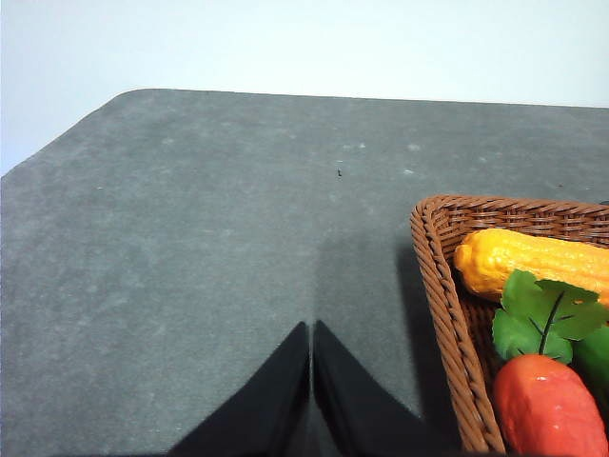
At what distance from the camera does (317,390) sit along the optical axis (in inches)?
4.27

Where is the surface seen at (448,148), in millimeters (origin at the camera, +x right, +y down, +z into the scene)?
(169, -102, 555)

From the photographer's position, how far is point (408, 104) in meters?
0.706

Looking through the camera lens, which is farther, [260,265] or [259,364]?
[260,265]

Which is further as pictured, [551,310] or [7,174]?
[7,174]

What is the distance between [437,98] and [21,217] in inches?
24.04

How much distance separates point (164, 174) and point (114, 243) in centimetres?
12.8

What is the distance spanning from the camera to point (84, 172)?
46.0 cm

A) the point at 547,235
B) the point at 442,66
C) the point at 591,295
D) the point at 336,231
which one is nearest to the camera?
the point at 591,295

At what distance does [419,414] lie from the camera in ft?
0.776

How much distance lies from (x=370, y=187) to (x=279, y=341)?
0.231m

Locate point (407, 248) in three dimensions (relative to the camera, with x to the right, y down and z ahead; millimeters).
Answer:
(77, 18, 367)

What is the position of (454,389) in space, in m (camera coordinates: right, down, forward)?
(0.058, 0.069, 0.184)

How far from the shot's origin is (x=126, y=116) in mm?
614

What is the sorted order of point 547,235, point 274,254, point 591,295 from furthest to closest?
1. point 274,254
2. point 547,235
3. point 591,295

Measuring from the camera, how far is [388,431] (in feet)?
0.238

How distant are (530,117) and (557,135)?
0.075 m

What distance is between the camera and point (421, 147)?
0.555 metres

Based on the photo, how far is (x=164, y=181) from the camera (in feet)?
1.483

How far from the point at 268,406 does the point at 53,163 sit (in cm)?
49.7

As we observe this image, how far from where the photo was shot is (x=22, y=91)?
29.12 inches

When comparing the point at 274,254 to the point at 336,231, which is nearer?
the point at 274,254

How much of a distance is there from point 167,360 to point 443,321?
163 mm
